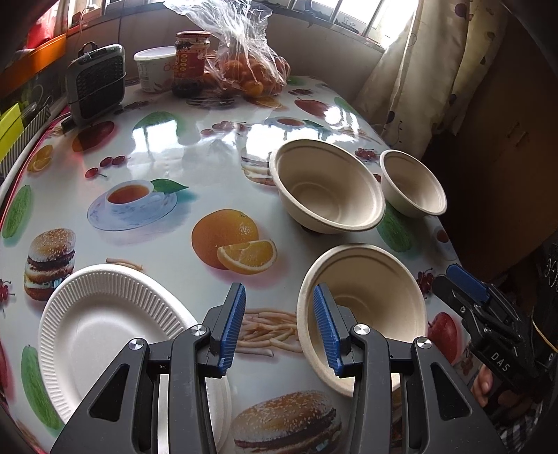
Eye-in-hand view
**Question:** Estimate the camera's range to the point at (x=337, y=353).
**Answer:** Around 6.6 centimeters

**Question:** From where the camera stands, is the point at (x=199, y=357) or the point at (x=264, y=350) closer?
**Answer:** The point at (x=199, y=357)

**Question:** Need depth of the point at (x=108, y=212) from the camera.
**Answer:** Around 17.5 centimeters

